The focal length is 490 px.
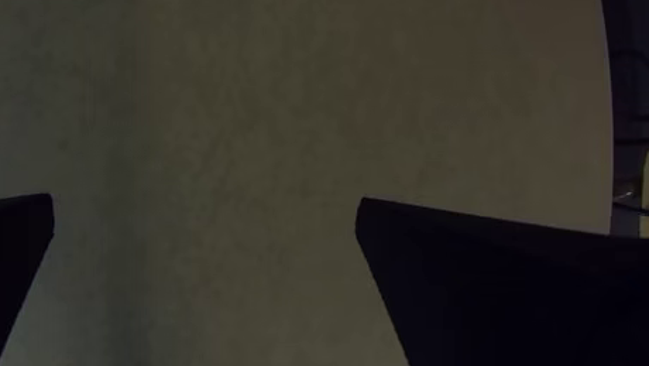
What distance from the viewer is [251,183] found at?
24.0 cm

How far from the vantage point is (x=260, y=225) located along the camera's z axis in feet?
0.797

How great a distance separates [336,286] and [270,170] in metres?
0.072

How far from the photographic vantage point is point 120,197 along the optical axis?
0.730 ft

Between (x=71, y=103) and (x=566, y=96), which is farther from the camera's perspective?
(x=566, y=96)

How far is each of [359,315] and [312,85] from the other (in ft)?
0.416

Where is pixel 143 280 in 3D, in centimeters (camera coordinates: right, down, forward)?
(-8.8, 5.1, 22.9)

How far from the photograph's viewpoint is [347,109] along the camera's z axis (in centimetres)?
25.1

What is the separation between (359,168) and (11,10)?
7.88 inches

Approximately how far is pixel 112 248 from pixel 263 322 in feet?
0.284

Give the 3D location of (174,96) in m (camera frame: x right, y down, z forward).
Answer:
(-0.073, -0.042, 0.226)

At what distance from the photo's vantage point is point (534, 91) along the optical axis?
285 millimetres

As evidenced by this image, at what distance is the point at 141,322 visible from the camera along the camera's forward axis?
23.0cm

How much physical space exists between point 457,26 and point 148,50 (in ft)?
0.572

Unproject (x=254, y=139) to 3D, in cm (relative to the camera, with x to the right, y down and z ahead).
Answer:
(-3.5, -2.2, 23.9)

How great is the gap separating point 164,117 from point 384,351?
17.8 cm

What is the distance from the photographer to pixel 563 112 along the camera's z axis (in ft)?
0.963

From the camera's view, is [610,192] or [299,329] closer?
[299,329]

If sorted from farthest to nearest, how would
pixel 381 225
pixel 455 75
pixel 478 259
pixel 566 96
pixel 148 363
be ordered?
pixel 566 96, pixel 455 75, pixel 148 363, pixel 381 225, pixel 478 259

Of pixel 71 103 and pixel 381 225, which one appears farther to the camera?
pixel 71 103

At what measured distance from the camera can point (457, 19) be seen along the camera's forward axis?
0.876ft

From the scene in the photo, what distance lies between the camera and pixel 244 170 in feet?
0.783

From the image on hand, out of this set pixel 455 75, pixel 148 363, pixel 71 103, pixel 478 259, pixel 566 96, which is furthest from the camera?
pixel 566 96
